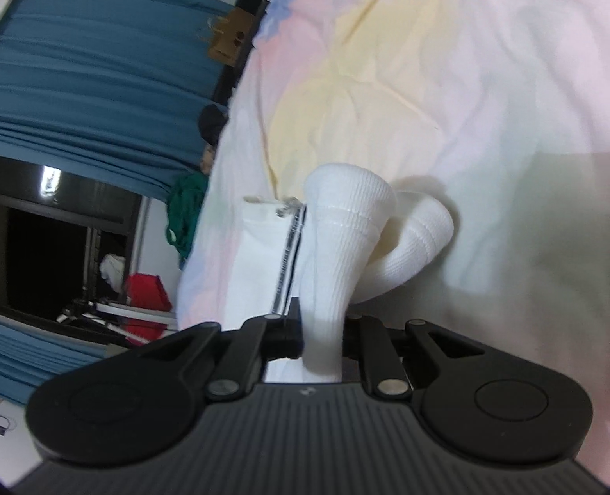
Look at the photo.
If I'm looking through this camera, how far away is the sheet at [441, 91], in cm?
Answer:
15.6
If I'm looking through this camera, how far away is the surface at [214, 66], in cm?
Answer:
129.7
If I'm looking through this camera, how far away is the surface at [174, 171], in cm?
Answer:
137.2
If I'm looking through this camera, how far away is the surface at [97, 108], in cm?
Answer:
107.9
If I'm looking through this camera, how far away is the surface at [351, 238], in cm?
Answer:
9.8
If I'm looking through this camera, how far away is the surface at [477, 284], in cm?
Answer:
12.4
